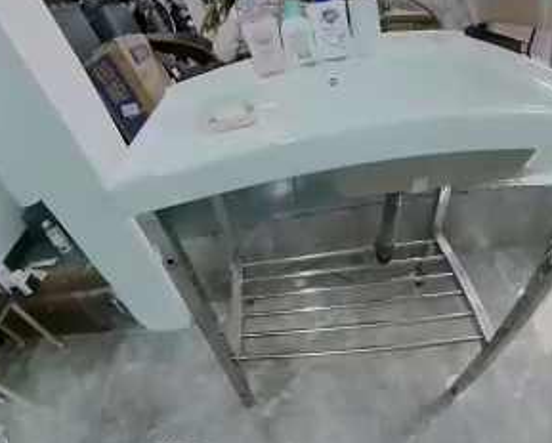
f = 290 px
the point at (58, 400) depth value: 81.4 centimeters
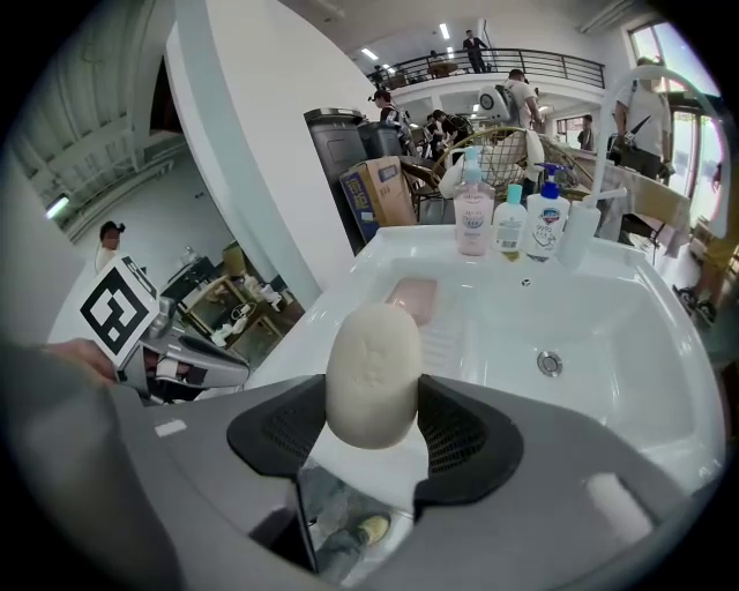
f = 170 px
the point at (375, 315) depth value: 10.4 centimeters
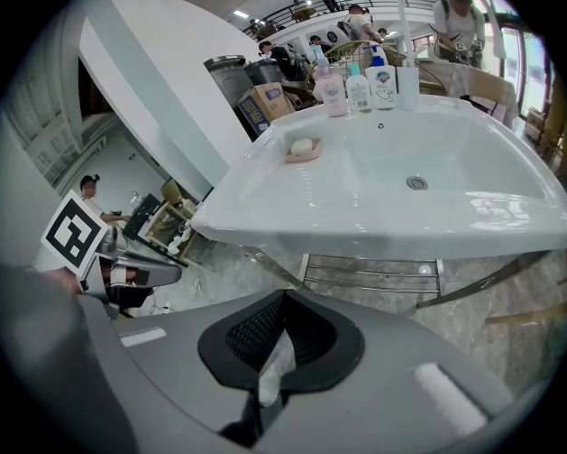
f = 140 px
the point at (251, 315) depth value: 7.2 centimeters
